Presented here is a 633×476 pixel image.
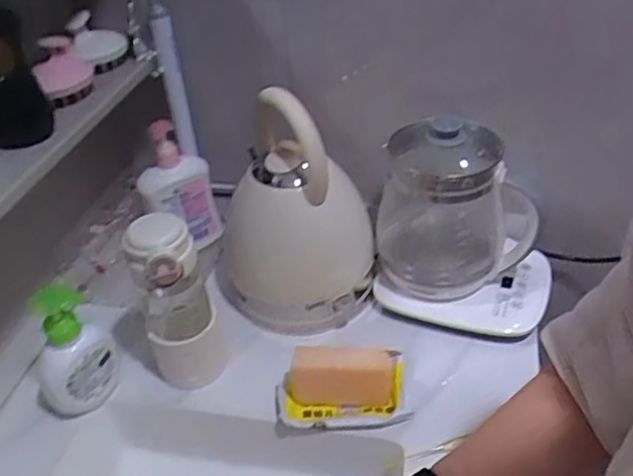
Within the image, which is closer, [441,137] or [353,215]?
[441,137]

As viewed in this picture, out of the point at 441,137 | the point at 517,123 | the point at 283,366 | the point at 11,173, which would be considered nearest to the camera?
the point at 11,173

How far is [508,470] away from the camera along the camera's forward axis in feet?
1.46

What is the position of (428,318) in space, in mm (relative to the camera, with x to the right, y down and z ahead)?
(143, 102, 813)

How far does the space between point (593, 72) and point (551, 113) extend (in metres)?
0.09

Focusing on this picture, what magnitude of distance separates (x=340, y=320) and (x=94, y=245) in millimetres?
337

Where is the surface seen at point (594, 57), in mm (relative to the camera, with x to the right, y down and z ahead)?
(408, -264, 937)

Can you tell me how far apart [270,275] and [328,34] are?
0.34 meters

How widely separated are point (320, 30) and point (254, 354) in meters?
0.43

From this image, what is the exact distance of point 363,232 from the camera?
0.80m

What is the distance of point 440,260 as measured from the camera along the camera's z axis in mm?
766

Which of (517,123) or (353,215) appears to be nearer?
(353,215)

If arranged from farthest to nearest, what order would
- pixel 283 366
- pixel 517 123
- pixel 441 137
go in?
pixel 517 123, pixel 283 366, pixel 441 137

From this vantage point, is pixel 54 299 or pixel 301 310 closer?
pixel 54 299

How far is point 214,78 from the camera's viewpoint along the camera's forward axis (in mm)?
932

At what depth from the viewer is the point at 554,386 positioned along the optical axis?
0.46 meters

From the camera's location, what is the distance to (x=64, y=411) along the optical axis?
71.8 cm

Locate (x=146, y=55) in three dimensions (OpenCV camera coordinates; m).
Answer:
(-0.219, -0.235, 0.823)

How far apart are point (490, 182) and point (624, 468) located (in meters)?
0.41

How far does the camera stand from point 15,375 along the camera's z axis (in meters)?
0.77

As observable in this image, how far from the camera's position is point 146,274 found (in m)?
0.63

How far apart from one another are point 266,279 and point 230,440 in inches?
7.50

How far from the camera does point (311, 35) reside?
0.83m
